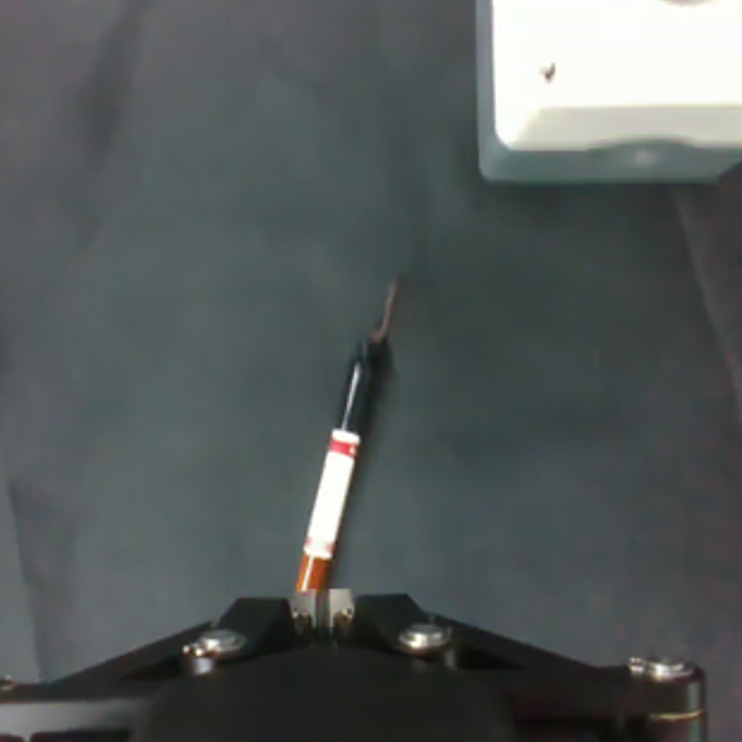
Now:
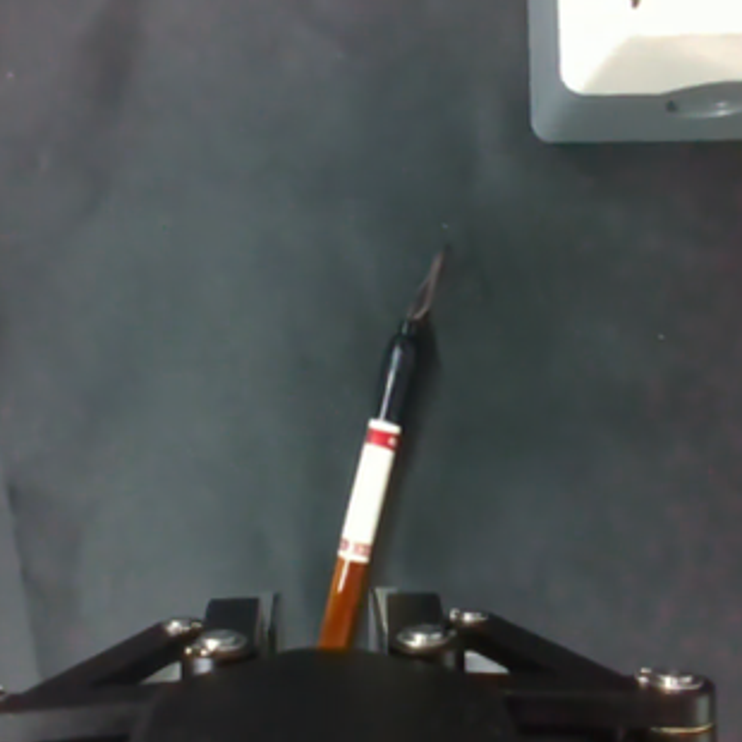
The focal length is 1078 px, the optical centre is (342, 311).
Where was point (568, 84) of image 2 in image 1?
[502, 139]
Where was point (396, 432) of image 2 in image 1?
[356, 441]
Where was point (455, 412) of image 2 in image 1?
[409, 426]
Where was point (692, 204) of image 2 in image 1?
[623, 239]
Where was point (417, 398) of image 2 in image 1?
[375, 410]
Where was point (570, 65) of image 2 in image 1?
[502, 124]
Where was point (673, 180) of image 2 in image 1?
[606, 217]
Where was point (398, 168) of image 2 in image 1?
[360, 206]
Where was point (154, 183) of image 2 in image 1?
[140, 218]
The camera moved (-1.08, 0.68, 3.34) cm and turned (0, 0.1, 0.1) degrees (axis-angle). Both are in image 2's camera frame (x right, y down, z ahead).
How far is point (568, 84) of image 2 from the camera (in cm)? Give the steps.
Same point in image 1: (502, 139)
Lens distortion: small
With the camera's turn undone = (502, 139) rotated by (0, -0.1, -0.1) degrees = (500, 139)
Shift in x = 500 - 568 = -68 px
Pixels from centre = 500 - 342 = 158 px
Depth = (focal length · move right - pixels from centre · move ahead) / shift = (1078 · (-1.08) - 158 · 3.34) / (-68) = (-1164.24 - 527.72) / (-68) = -1691.96 / (-68) = 24.9 cm
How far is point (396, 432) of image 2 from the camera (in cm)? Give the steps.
Same point in image 1: (356, 441)
Lens distortion: small
With the camera's turn undone = (356, 441) rotated by (0, -0.1, -0.1) degrees = (354, 441)
Shift in x = 354 - 396 = -42 px
Pixels from centre = 354 - 342 = 12 px
Depth = (focal length · move right - pixels from centre · move ahead) / shift = (1078 · (-1.08) - 12 · 3.34) / (-42) = (-1164.24 - 40.08) / (-42) = -1204.32 / (-42) = 28.7 cm
